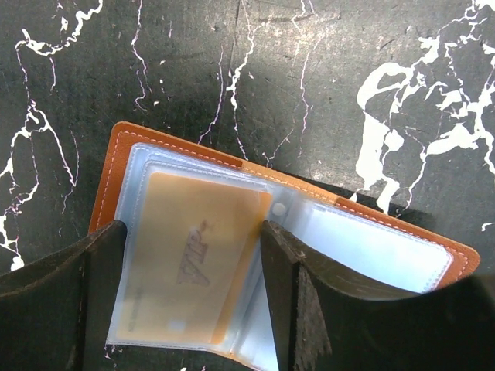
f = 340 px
Prompt: Measure the sideways offset of the tan credit card seen at <202, 216> from the jaws.
Response: About 0.2 in right.

Prompt: How much distance separates the camera from the tan credit card seen at <202, 216>?
Response: Approximately 5.6 in.

